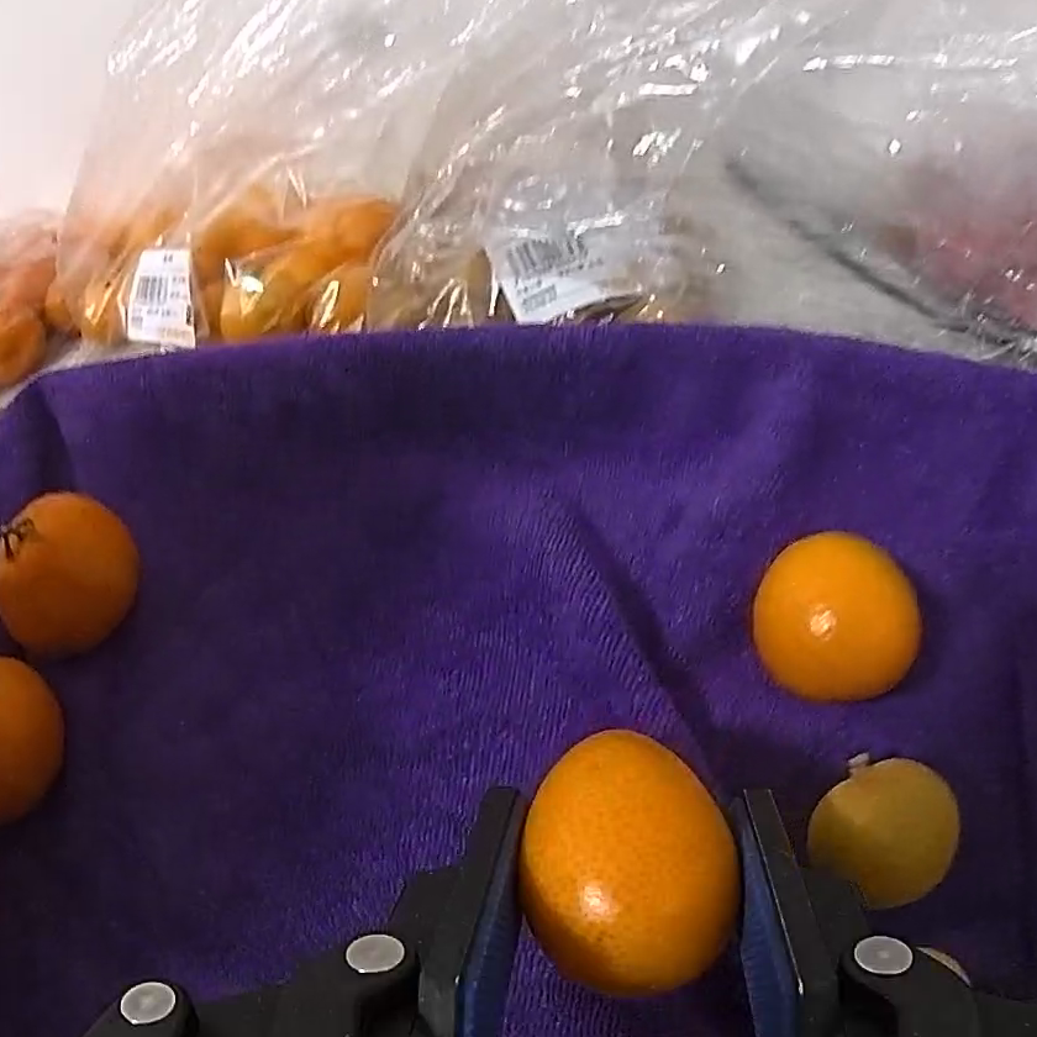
**Looking at the picture, what's the actual width of the rounder orange fruit at (837, 627) (inches)? Leave out the unit.**
1.3

**Which one is less deep in the scene, the cloth at (426, 561) or the rounder orange fruit at (837, 627)?**
rounder orange fruit

**Straight-line distance, the cloth at (426, 561) to the small yellow fruit at (885, 827) (inches)? Leave out the unit.**
4.7

